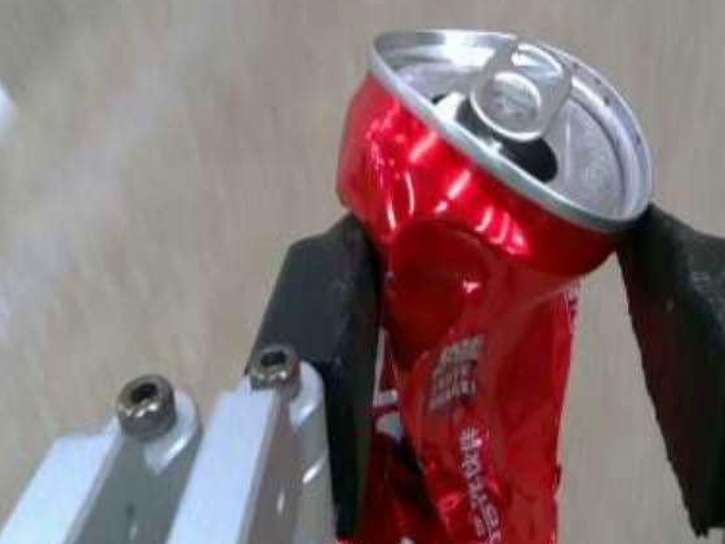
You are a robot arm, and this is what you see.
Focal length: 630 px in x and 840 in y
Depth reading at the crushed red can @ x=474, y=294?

Approximately 10.8 cm.

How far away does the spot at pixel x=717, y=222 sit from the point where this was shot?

Approximately 28.1 cm.

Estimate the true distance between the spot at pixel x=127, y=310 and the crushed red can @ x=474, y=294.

Approximately 30.4 cm.

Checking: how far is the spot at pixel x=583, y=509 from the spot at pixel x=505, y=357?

Approximately 17.1 cm.

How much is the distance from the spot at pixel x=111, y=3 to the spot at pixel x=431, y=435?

Approximately 45.6 cm.

